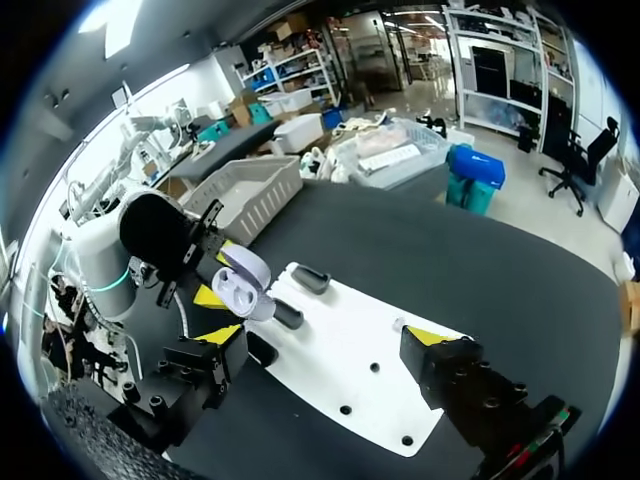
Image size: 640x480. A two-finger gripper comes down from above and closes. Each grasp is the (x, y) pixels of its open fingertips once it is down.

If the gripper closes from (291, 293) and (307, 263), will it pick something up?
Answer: Yes

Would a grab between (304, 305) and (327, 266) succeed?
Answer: Yes

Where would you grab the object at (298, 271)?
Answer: [[304, 298], [323, 271]]

